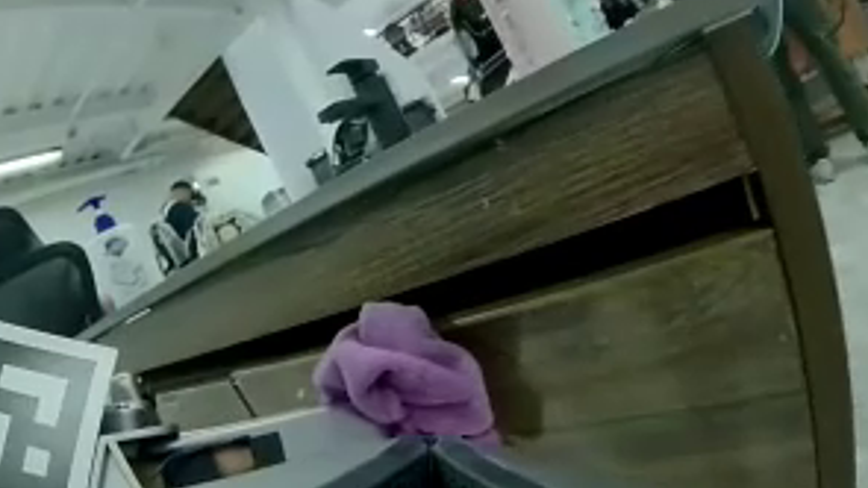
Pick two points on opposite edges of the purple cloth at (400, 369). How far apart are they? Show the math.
Physical size ≈ 7.6 cm
Edges: (320, 359), (484, 380)
Size in the image = √((484 − 320)² + (380 − 359)²) = 165 px
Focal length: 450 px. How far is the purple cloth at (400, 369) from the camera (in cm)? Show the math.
Distance from the camera = focal length × physical size ÷ size in the image = 450 × 7.6 ÷ 165 = 20.7 cm
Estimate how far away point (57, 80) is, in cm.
300.9
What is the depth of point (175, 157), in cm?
449.9
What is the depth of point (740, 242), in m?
0.153
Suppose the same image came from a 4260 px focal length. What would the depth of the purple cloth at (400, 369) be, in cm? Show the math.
Distance from the camera = focal length × physical size ÷ size in the image = 4260 × 7.6 ÷ 165 = 196.2 cm
